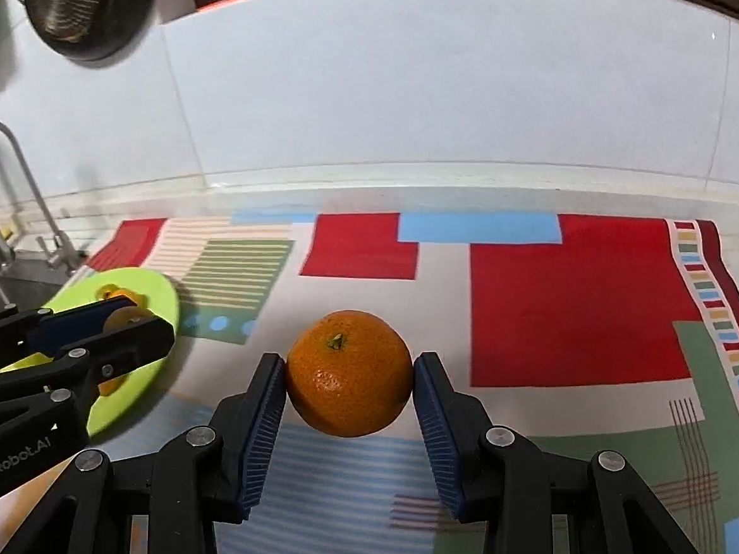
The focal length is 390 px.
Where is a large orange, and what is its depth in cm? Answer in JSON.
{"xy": [348, 366], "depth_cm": 10.7}
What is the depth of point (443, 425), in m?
0.078
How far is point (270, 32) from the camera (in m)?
0.321
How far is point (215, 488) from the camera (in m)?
0.061
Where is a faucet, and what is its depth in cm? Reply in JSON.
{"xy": [64, 254], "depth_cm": 44.2}
